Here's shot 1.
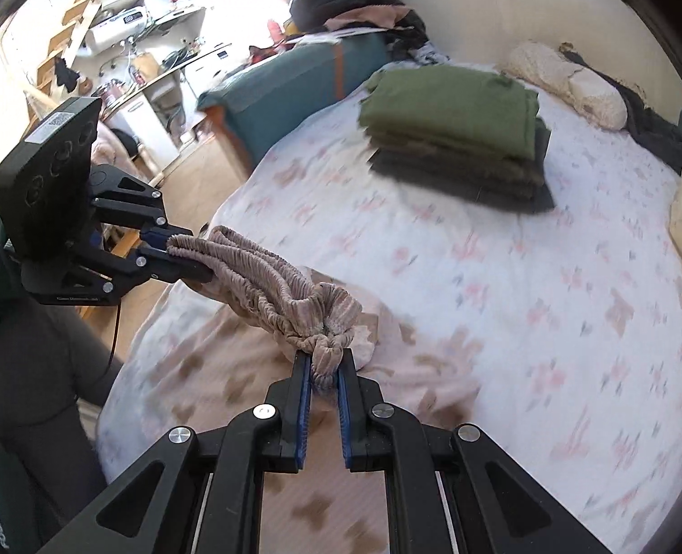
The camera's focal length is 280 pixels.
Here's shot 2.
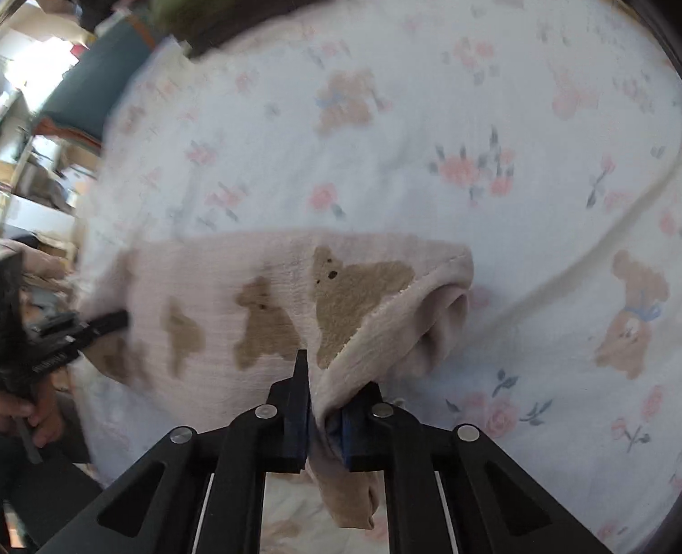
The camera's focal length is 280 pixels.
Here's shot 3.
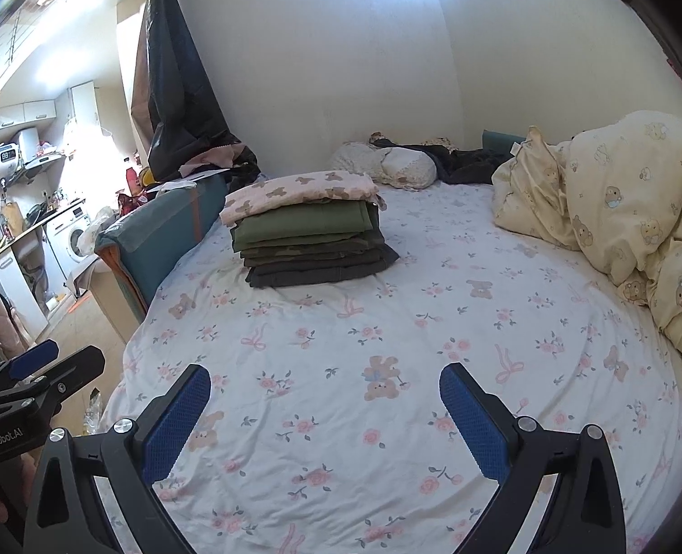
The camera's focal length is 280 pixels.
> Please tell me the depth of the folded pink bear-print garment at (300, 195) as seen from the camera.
approx. 20.9 inches
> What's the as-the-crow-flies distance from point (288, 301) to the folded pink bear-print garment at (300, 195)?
approx. 8.3 inches
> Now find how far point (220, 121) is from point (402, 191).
approx. 38.5 inches
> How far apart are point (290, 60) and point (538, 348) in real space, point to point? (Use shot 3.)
approx. 67.1 inches
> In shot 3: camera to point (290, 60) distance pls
approx. 47.9 inches
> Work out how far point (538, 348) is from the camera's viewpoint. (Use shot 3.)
approx. 12.9 inches
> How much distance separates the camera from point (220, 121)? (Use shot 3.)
approx. 46.3 inches
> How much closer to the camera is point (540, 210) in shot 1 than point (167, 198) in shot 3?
13.0 inches
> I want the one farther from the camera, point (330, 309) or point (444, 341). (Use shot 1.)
point (444, 341)
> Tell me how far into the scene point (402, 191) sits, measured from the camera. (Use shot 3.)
approx. 42.6 inches
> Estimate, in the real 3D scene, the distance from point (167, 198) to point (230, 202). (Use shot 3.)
approx. 10.3 inches
